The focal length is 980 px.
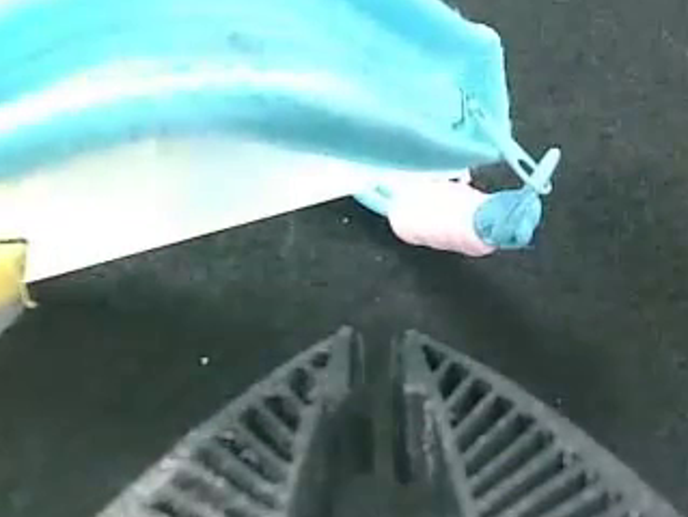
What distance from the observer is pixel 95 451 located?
0.224m

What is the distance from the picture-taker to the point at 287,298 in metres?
0.243

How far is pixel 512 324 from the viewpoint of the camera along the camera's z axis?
232mm

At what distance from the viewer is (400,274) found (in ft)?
0.798

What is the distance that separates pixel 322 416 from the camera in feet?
0.403

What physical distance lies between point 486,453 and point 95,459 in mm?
131

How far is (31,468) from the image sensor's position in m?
0.223

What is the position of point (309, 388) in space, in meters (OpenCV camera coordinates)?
(-0.004, 0.017, 0.131)

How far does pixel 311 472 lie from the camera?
11.5 centimetres

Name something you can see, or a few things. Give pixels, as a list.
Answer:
- pouch (143, 9)

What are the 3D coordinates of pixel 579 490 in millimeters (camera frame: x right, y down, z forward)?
(25, 25, 104)

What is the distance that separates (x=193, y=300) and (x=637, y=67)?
0.142 metres

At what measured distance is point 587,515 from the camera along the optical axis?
0.327 ft

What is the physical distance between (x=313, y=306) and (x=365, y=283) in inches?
0.55

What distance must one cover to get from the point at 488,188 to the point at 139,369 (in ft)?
0.323
